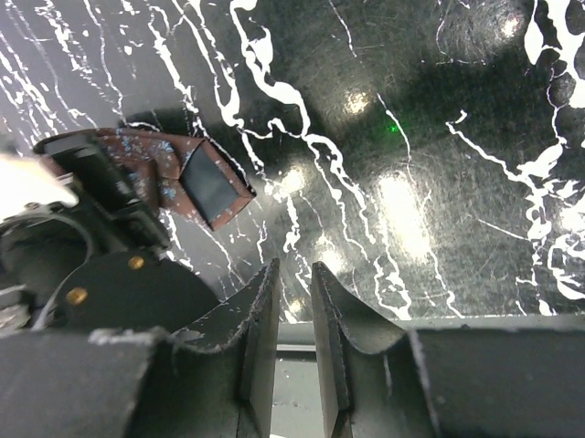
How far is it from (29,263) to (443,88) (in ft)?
0.69

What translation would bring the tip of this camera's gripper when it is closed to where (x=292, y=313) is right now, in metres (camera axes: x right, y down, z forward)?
(-0.002, 0.060, 0.163)

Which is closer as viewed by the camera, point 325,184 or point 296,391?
point 325,184

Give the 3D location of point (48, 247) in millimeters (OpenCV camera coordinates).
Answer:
(-118, 12, 168)

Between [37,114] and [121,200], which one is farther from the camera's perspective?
[37,114]

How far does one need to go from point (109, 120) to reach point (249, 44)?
0.17m

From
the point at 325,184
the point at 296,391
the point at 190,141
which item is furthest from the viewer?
the point at 296,391

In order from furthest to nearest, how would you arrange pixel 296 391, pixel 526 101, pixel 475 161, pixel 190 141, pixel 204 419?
pixel 296 391 → pixel 190 141 → pixel 475 161 → pixel 526 101 → pixel 204 419

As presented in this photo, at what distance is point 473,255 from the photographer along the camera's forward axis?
205 millimetres

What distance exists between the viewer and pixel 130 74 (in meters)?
0.28

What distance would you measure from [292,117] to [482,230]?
0.423 ft

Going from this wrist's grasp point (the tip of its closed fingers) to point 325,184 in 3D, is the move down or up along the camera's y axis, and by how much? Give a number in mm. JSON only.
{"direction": "up", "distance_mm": 44}

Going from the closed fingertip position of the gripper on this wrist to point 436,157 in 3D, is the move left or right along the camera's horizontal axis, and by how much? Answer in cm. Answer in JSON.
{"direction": "right", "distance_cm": 7.7}

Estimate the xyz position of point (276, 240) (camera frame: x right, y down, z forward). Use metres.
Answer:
(-0.015, 0.014, 0.281)

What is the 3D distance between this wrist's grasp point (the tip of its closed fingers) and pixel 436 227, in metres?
0.10

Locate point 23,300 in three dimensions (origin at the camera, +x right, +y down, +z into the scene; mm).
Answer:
(-118, 34, 153)

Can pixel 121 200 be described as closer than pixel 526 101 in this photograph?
No

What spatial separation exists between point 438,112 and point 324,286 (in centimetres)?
11.9

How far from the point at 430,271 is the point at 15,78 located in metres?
0.44

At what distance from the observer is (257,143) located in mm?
247

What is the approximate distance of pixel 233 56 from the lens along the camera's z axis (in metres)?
0.23

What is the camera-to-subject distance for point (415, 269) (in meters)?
0.23

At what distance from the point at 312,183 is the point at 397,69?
8.8cm

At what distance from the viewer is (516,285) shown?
0.656 feet

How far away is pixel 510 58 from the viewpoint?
15.6 cm

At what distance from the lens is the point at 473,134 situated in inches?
6.96

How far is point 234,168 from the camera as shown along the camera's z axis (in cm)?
26.8
